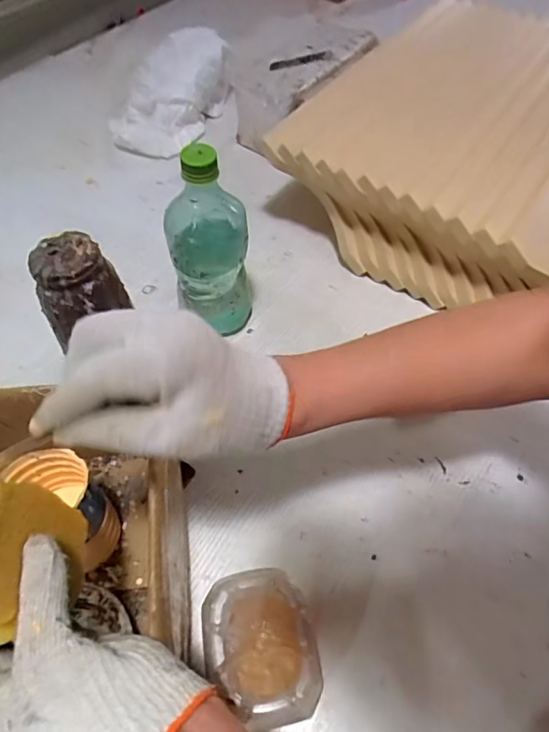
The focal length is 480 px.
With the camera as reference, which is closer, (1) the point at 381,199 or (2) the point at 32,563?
(2) the point at 32,563

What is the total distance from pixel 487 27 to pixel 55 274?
0.69m

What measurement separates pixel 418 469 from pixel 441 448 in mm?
32

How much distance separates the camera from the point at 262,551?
1.352 feet

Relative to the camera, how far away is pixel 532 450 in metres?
0.47

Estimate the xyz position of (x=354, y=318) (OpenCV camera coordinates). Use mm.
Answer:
(90, -54, 546)

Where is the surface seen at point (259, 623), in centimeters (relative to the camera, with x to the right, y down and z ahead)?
(-1.0, 17.8, 33.5)

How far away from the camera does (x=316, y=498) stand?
438 mm

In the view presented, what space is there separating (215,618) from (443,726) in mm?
183

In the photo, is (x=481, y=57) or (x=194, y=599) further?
(x=481, y=57)

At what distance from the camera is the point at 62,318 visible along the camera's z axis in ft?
1.38

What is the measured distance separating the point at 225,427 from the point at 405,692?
0.27 meters

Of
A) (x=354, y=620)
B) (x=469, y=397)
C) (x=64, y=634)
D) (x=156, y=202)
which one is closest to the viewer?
(x=64, y=634)

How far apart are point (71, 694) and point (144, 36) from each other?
1205 millimetres

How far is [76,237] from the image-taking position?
0.41m

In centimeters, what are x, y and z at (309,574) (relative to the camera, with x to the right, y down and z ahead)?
(2.9, 17.3, 40.2)

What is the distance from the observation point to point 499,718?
348 millimetres

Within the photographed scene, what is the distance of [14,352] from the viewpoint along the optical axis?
53.8 centimetres

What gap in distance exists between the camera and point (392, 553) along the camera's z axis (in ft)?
1.35

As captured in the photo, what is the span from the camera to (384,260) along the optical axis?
0.57m

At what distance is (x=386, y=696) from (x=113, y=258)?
542 millimetres

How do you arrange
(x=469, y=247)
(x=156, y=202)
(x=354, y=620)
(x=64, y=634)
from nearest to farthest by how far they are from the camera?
(x=64, y=634)
(x=354, y=620)
(x=469, y=247)
(x=156, y=202)

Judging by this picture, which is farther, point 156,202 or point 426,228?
point 156,202
